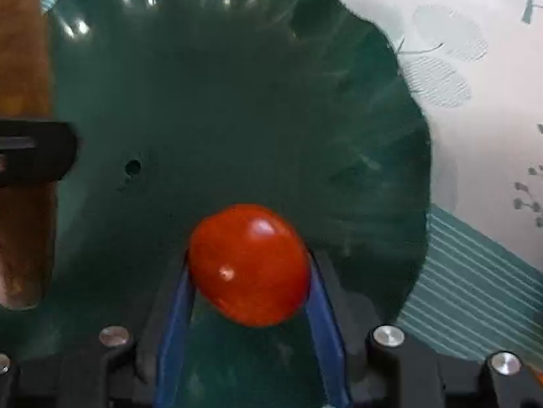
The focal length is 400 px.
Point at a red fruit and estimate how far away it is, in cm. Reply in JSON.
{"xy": [248, 262], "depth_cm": 10.5}
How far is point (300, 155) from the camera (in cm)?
16.8
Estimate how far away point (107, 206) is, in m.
0.172
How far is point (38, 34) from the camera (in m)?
0.108
